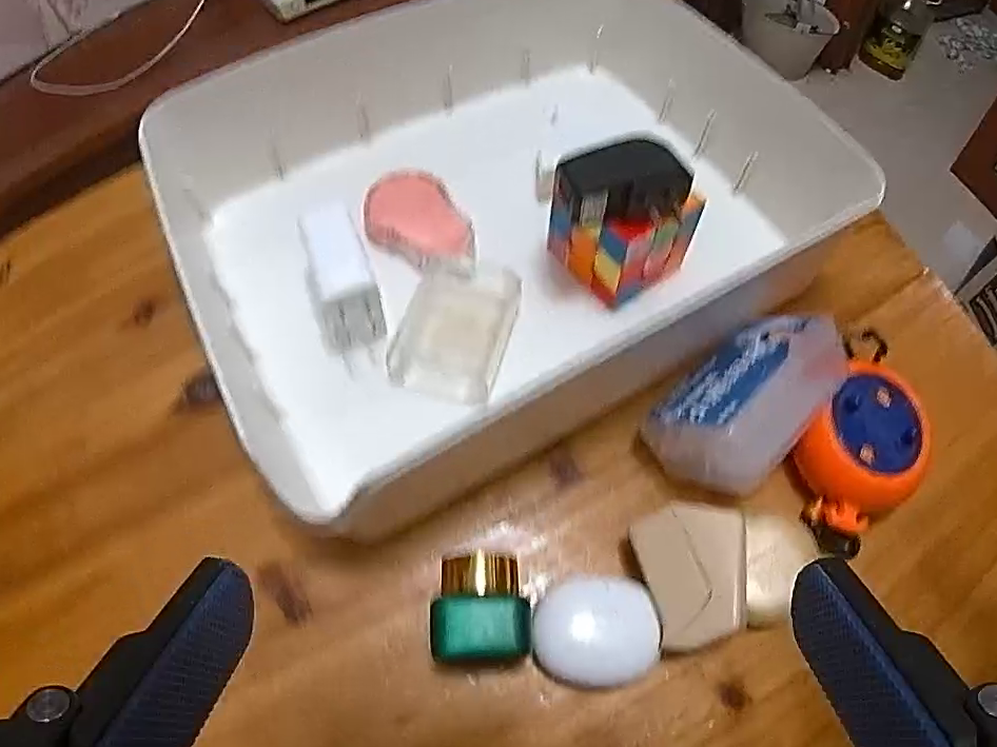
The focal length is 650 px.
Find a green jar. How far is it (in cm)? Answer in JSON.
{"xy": [479, 613], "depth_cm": 22.3}
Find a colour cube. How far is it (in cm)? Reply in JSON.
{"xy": [624, 233], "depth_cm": 28.3}
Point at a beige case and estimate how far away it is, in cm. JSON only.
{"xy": [689, 587], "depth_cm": 23.6}
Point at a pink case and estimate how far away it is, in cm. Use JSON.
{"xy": [415, 208], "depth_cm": 33.4}
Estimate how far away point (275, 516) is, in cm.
27.1
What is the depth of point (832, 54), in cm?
146.1
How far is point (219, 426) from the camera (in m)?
0.29
